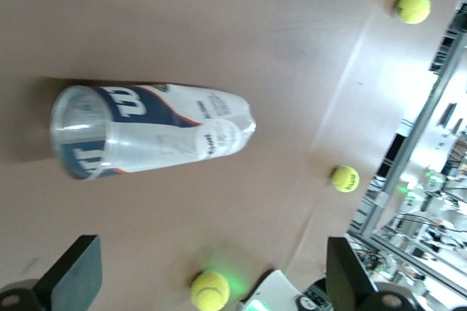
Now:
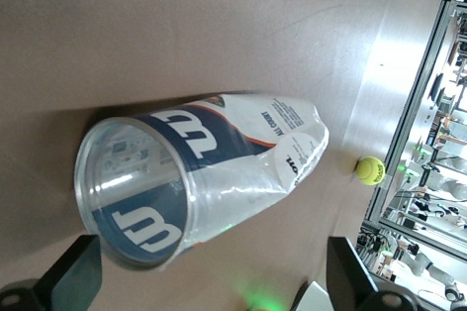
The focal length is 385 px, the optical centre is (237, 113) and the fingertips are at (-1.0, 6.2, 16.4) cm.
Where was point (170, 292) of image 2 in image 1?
[123, 225]
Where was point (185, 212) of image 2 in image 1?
[107, 146]
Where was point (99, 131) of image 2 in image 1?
[69, 93]
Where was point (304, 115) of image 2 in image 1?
[233, 108]
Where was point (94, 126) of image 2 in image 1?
[66, 89]
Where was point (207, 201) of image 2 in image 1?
[123, 143]
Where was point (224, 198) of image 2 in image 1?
[138, 145]
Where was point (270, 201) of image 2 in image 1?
[181, 158]
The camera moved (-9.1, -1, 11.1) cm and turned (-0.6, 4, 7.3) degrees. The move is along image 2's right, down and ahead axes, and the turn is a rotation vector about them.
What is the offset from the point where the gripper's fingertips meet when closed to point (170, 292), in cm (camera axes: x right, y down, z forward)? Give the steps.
In image 1: (123, 225)
Lens distortion: small
Corrected for the turn = (123, 225) rotated by (0.6, -4, -7.3) degrees = (109, 239)
Shift in x = 109 - 170 = -61 px
Pixels from centre = 109 - 237 = -128 px
Depth = (focal length * move right - pixels from centre * move ahead) / shift = (385 * (-9.1) - (-128) * 11.1) / (-61) = (-3503.5 - (-1420.8)) / (-61) = -2082.7 / (-61) = 34.1 cm
Right of the camera ~ -6.0 cm
Down from the camera ~ 16.0 cm
From the fingertips = (right, down, depth) - fingertips = (-6.0, 16.0, 34.1) - (-1.0, 6.2, 16.4) = (-5.0, 9.8, 17.7) cm
If I closed now, would that point be between the fingertips? no
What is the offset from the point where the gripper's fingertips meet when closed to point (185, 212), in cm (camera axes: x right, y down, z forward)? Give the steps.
In image 1: (107, 146)
Lens distortion: small
Corrected for the turn = (107, 146) rotated by (0.6, -4, -7.3) degrees = (82, 161)
Shift in x = 82 - 185 = -103 px
Pixels from centre = 82 - 237 = -155 px
Depth = (focal length * move right - pixels from centre * move ahead) / shift = (385 * (-9.1) - (-155) * 11.1) / (-103) = (-3503.5 - (-1720.5)) / (-103) = -1783 / (-103) = 17.3 cm
Right of the camera = (x - centre x) * depth / focal length = (185 - 237) * 17.3 / 385 = -2.3 cm
Down from the camera = (y - centre y) * depth / focal length = (212 - 113) * 17.3 / 385 = 4.4 cm
From the fingertips = (right, down, depth) - fingertips = (-2.3, 4.4, 17.3) - (-1.0, 6.2, 16.4) = (-1.3, -1.8, 0.9) cm
If I closed now, would that point be between the fingertips? maybe
